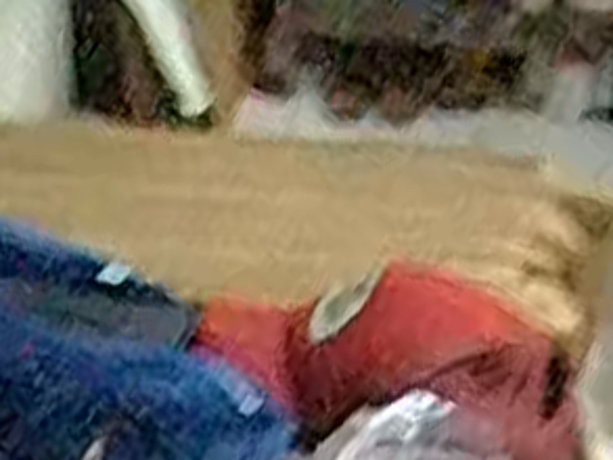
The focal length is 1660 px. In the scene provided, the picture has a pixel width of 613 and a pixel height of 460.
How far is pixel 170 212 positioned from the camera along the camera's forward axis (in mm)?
1392

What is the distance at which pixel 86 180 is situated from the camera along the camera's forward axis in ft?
4.640

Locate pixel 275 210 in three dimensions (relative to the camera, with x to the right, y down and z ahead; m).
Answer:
(-0.027, -0.017, 1.403)

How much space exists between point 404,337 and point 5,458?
0.976 ft

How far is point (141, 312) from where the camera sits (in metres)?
1.035

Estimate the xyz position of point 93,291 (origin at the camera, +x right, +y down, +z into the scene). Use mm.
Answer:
(-133, 39, 1028)

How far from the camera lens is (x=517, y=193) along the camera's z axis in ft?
4.603

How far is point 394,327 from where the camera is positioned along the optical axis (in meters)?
1.095

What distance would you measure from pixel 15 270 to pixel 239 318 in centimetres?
22.2

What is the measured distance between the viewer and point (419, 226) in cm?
135.3

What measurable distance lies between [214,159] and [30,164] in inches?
6.48

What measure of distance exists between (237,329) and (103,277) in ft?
0.399

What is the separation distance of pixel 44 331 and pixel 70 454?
0.232 ft

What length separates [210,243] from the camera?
53.54 inches

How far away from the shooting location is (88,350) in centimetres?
93.0

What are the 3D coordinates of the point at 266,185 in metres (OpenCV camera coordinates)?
(-0.034, -0.038, 1.402)

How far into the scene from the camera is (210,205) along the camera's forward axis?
4.554 feet
